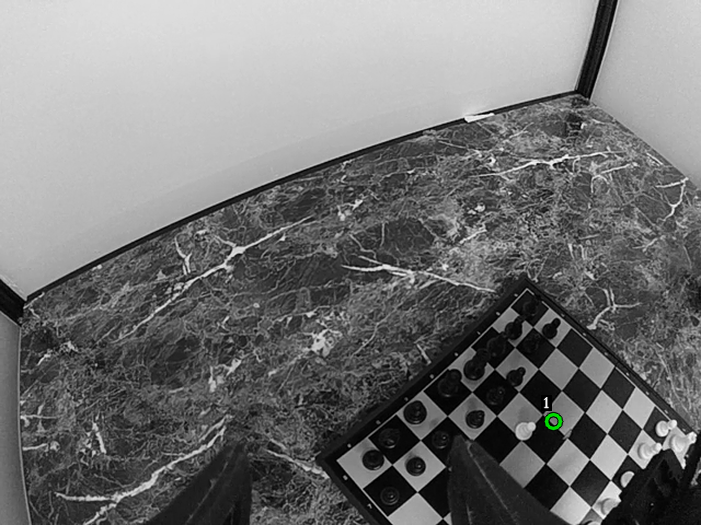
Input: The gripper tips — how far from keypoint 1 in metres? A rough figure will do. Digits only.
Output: 0.28
